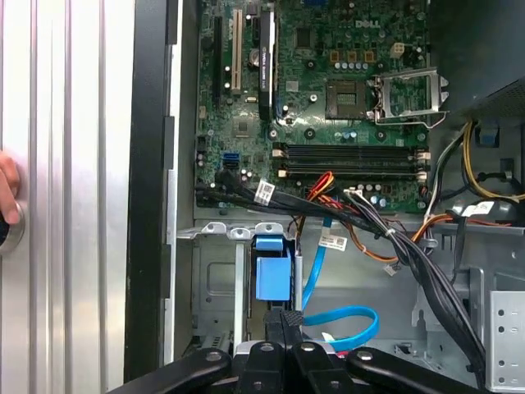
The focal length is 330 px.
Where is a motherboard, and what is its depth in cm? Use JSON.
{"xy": [316, 86], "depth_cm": 34.7}
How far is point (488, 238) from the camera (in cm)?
24.6
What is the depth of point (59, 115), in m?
0.367
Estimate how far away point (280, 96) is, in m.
0.347
